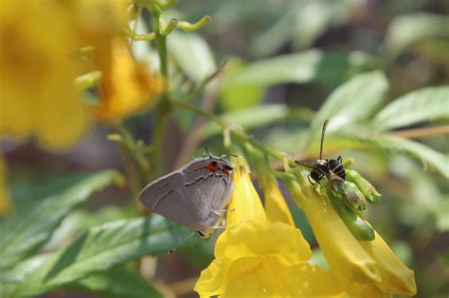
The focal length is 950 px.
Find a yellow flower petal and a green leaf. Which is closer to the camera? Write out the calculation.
Yellow flower petal: at (334, 236), depth ≈ 17.6 cm
Green leaf: at (299, 68), depth ≈ 27.7 cm
Compare the depths: 17.6 < 27.7
Closer: yellow flower petal
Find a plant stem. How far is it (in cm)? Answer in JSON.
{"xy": [231, 130], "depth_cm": 19.4}
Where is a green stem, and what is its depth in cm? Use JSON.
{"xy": [165, 96], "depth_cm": 19.9}
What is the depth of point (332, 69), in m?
0.28
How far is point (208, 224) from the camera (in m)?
0.18
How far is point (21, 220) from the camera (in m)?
0.22
